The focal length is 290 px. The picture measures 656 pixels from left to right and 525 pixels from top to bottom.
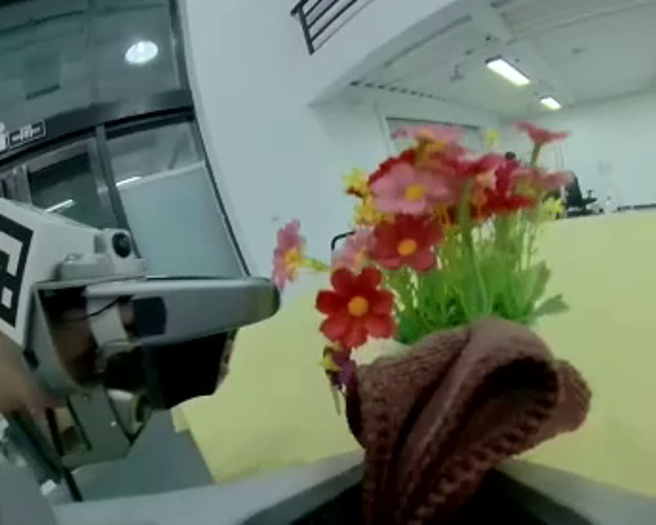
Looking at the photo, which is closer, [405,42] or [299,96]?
[405,42]

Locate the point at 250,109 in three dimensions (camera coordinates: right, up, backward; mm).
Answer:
(-835, 1524, -2904)

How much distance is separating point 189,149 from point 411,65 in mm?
2649

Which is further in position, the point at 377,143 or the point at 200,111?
the point at 377,143

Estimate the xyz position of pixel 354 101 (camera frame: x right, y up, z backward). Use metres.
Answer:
(0.245, 2.085, -3.618)

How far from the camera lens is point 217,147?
273.2cm

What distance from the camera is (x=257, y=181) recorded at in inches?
115.19

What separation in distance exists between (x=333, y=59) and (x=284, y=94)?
0.641 meters

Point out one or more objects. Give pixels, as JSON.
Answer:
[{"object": "brown cloth", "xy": [451, 387]}]

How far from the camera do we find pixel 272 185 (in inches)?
118.37

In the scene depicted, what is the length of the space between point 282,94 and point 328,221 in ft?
4.857

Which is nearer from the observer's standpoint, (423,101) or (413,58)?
(413,58)

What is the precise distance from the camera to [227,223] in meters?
3.033

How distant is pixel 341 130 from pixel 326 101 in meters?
0.379

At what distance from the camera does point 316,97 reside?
123.71 inches

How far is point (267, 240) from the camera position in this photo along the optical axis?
2.945 meters

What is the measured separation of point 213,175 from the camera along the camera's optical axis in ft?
9.589

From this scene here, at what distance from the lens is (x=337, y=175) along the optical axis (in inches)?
135.28
